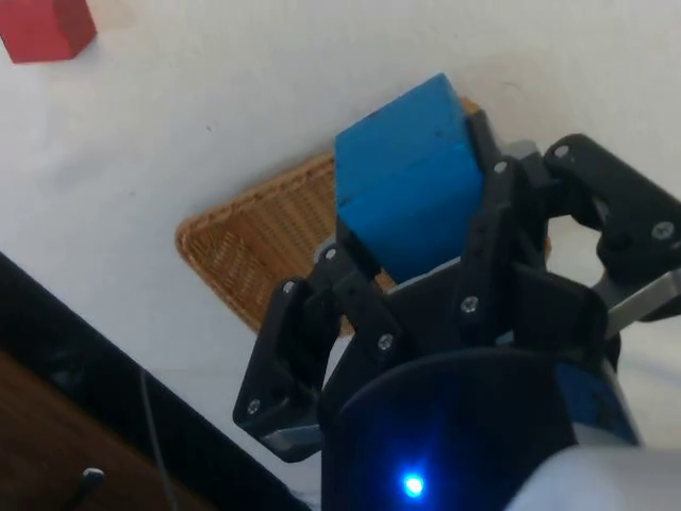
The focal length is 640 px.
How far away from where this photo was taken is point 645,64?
1.639 feet

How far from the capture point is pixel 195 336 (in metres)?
0.765

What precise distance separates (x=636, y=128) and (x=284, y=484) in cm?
76.0

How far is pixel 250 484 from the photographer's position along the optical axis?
1.152 metres

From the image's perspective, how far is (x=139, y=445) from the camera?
3.411ft

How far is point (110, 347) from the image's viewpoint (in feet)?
2.902

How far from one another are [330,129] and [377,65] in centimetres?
7.0

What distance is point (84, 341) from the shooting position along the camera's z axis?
89.1 cm

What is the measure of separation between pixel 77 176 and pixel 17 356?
428 mm

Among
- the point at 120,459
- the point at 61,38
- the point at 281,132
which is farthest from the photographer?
the point at 120,459

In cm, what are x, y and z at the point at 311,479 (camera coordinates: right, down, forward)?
(-4.6, 31.6, 96.7)

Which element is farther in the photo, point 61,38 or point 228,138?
point 228,138

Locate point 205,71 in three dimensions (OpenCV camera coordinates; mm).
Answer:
(-111, -159, 530)

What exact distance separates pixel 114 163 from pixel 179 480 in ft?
2.274

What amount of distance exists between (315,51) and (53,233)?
34.4cm

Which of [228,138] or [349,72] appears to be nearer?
[349,72]

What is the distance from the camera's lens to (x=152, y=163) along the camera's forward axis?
597 millimetres

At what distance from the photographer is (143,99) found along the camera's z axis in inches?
21.76

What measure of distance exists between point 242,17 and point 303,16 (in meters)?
0.048

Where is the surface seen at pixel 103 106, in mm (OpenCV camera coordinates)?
(-205, -137, 561)

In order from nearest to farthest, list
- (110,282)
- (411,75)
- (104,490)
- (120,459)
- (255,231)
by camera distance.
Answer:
(411,75) → (255,231) → (110,282) → (120,459) → (104,490)

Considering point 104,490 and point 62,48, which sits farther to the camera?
point 104,490

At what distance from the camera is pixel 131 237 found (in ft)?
2.180
